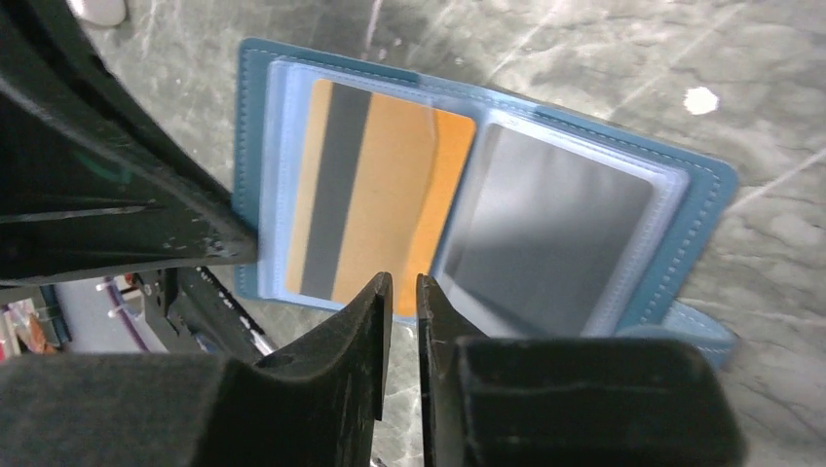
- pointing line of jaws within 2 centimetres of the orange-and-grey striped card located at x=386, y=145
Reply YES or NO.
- NO
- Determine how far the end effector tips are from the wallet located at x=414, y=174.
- That's about 3.9 centimetres.
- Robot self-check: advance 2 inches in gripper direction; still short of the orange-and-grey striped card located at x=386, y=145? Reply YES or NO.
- NO
